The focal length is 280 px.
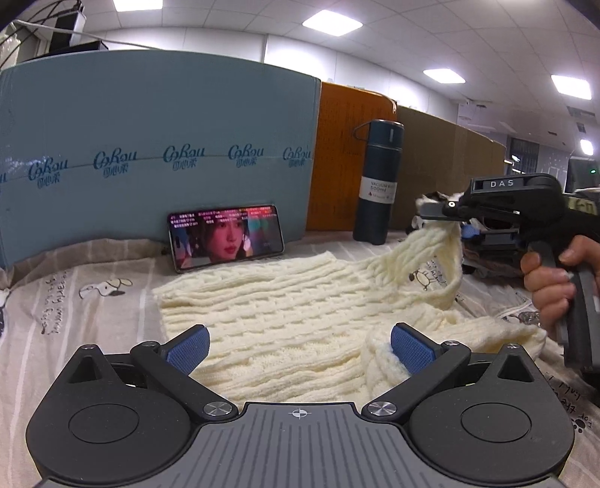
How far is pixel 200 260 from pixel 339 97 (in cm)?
34.9

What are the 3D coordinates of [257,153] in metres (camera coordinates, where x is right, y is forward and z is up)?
(-0.059, 0.356, 0.143)

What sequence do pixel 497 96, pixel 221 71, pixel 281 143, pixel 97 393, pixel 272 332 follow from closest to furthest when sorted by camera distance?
pixel 97 393 < pixel 272 332 < pixel 221 71 < pixel 281 143 < pixel 497 96

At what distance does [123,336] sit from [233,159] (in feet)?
0.82

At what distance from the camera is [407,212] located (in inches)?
22.95

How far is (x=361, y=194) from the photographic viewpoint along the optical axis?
1.543 feet

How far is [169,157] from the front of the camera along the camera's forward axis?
0.29m

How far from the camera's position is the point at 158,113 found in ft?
0.84

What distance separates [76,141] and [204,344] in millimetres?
269

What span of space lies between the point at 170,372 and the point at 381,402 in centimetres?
6.2

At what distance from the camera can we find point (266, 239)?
0.38 m

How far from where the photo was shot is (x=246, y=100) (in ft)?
1.03

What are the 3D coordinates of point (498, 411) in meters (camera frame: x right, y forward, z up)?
(0.049, 0.049, -0.038)

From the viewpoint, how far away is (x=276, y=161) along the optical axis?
380 mm

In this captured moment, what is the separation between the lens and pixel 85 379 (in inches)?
2.68

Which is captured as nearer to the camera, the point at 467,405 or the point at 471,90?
the point at 467,405

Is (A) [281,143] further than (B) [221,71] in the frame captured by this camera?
Yes

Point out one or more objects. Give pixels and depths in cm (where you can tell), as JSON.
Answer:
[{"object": "cream cable-knit sweater", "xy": [285, 308]}, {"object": "phone", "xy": [225, 235], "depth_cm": 34.6}, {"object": "printed bedsheet", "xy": [75, 300], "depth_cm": 20.4}, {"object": "light blue box", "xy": [150, 150], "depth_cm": 27.0}, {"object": "dark vacuum bottle", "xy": [378, 180], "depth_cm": 44.4}]
